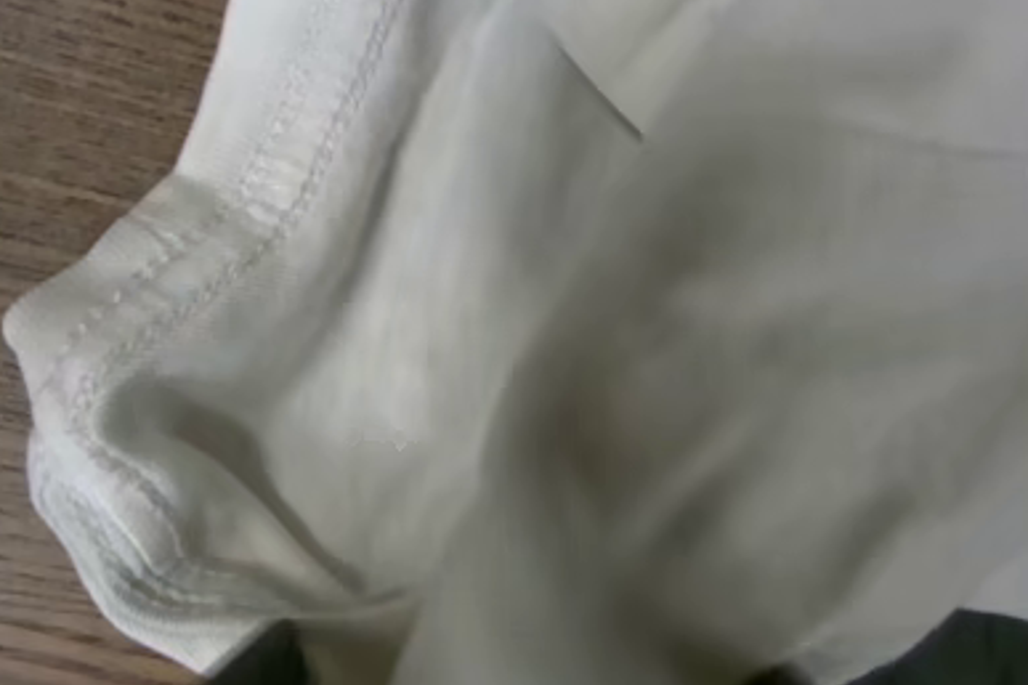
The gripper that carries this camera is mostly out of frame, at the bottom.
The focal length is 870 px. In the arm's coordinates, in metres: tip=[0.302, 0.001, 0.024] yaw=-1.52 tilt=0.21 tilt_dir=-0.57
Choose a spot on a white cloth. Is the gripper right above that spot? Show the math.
White cloth: pixel (739, 250)
Spot straight below the gripper: (479, 521)
Gap right in the picture ≈ 0.038 m
Gap up in the picture ≈ 0.040 m
Picture right, in the arm's axes = (cos(yaw), sin(yaw)) = (cos(-1.52), sin(-1.52)) = (0.051, -0.999)
Picture up, in the arm's axes = (-sin(yaw), cos(yaw)) = (0.999, 0.051)
Move = gap right * picture right + gap up * picture up = 0.038 * (0.051, -0.999) + 0.040 * (0.999, 0.051) = (0.042, -0.036) m
Goal = tip + move = (0.302, 0.001) + (0.042, -0.036) = (0.344, -0.035) m
Length of the move = sqrt(0.042^2 + (-0.036)^2) = 0.055 m
Lined up (within 0.02 m)? 0.055 >= 0.02, so no
